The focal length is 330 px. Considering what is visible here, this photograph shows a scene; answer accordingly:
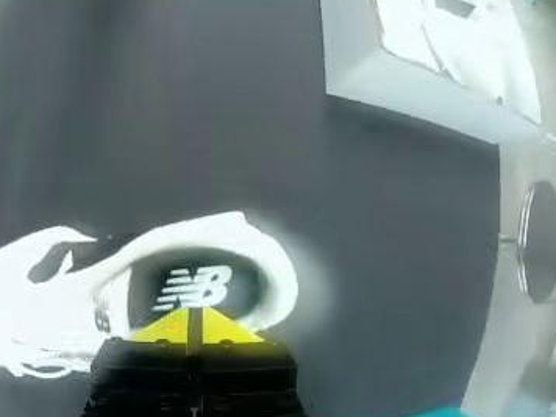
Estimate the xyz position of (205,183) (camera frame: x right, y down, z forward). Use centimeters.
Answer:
(-6.3, -2.2, 28.0)

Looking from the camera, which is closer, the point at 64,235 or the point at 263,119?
the point at 64,235

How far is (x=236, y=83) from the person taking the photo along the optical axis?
294mm

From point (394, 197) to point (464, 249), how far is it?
0.455 ft

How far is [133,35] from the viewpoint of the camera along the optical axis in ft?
0.87

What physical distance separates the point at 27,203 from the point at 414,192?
39.2 cm

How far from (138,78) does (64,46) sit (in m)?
0.09

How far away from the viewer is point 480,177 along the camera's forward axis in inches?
15.38

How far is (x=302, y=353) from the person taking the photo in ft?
0.99

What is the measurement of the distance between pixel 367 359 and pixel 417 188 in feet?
0.63

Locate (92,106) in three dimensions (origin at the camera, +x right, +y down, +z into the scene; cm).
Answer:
(-16.3, -9.2, 25.2)

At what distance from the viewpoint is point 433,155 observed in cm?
36.2

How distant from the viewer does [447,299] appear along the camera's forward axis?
363 mm

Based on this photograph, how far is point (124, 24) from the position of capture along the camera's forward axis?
263 millimetres

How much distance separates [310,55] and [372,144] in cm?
11.3

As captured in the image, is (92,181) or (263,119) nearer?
(92,181)

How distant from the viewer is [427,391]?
355 mm

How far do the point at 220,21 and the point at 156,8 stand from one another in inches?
2.67

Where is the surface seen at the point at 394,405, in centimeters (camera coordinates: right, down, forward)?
(15.7, 23.9, 33.8)

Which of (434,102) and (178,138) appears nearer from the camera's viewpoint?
(178,138)

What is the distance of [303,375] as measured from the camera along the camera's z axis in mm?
302
